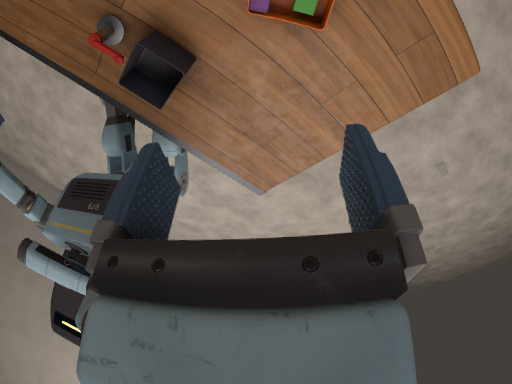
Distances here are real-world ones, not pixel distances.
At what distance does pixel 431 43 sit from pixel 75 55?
96.2 cm

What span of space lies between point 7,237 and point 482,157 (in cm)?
557.8

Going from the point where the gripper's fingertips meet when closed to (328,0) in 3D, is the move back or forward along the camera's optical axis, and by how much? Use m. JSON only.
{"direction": "forward", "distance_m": 0.258}

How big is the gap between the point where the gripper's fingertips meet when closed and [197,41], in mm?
528

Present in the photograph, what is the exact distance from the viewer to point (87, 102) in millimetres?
1645

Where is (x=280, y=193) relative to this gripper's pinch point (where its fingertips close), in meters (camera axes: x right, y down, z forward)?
(0.233, 0.032, 2.211)

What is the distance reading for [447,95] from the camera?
120.1 centimetres

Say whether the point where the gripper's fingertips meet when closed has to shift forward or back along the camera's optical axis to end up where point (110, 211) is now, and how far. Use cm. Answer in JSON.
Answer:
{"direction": "back", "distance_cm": 3.8}

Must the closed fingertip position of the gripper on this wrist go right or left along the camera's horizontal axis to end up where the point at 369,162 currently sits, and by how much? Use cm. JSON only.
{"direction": "right", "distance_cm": 4.7}

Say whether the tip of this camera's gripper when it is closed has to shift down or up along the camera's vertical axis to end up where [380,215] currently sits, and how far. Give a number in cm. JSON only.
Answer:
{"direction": "down", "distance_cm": 2.6}

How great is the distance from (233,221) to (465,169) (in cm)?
254.8

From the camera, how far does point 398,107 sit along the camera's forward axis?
0.57 metres

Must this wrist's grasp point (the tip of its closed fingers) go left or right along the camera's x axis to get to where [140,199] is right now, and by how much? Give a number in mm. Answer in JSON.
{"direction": "left", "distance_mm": 49}

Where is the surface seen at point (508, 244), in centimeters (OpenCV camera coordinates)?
(442.1, 91.9, 266.3)

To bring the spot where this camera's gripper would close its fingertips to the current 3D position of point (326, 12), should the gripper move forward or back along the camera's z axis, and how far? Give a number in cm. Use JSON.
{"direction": "forward", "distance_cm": 27.0}

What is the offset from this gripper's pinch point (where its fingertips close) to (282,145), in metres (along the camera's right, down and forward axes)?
(0.084, -0.127, 0.630)

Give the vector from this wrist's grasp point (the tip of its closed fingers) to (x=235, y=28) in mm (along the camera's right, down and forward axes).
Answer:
(-45, -351, 345)

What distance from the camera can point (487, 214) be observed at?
211.5 cm

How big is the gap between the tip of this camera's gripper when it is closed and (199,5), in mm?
511

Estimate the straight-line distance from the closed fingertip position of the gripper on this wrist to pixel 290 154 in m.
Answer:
0.67
